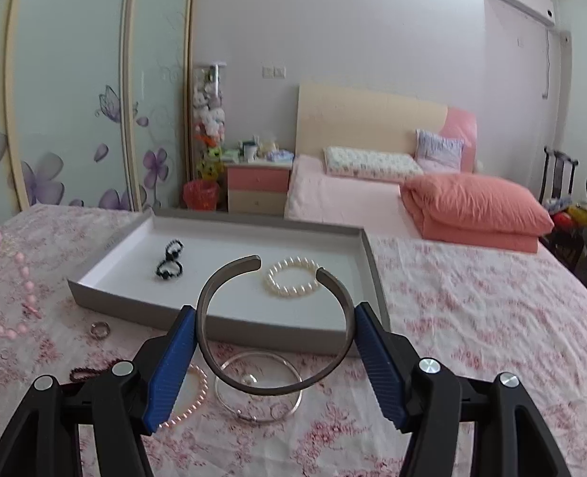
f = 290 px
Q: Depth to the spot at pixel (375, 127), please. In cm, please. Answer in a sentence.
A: The distance between the lens and the spot at pixel (375, 127) is 206.7 cm.
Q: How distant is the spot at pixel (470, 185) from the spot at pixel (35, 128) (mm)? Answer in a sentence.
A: A string stretched from the spot at pixel (35, 128) to the spot at pixel (470, 185) would measure 1835 mm.
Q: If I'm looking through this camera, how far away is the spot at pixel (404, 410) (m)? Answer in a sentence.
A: The z-distance from the camera to the spot at pixel (404, 410) is 0.064 m.
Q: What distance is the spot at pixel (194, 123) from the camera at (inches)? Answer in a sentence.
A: The spot at pixel (194, 123) sits 78.9 in from the camera.
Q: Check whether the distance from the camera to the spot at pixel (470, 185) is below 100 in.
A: yes
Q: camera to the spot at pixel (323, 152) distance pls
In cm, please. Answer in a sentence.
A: The estimated depth of the spot at pixel (323, 152) from the camera is 208.5 cm.
